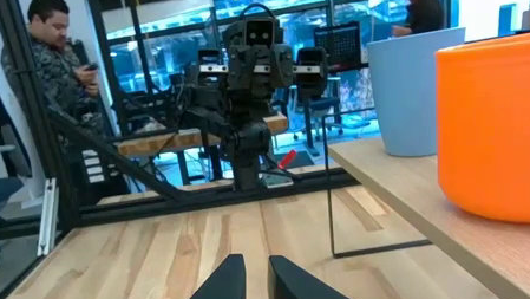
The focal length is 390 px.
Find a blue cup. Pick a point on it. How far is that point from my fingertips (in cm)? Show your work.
Where the fingertips would meet: pixel (265, 272), depth ≈ 10.9 cm
Blue cup: pixel (401, 57), depth ≈ 31.0 cm
Ahead = object depth - fingertip depth = 31.0 - 10.9 = 20.1 cm
Right of the fingertips ≈ 13.1 cm
Down from the fingertips ≈ -13.9 cm
Total distance = √(ahead² + right² + down²) = √(20.1² + 13.1² + (-13.9)²) = 27.7 cm
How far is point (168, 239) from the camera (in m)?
0.644
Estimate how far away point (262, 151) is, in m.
0.741
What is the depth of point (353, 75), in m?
3.938
